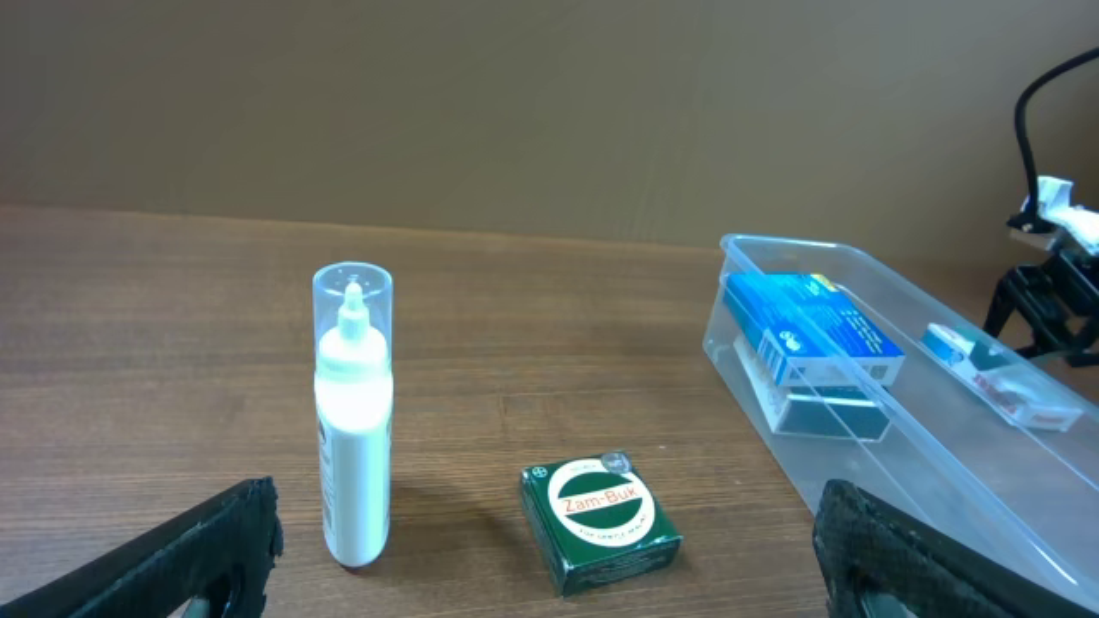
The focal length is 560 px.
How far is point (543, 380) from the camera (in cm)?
40.8
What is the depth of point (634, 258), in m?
0.623
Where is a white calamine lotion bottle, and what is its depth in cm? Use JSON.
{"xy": [352, 284], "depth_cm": 20.6}
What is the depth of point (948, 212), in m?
0.728
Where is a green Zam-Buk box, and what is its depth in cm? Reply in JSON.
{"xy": [608, 539], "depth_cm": 26.7}
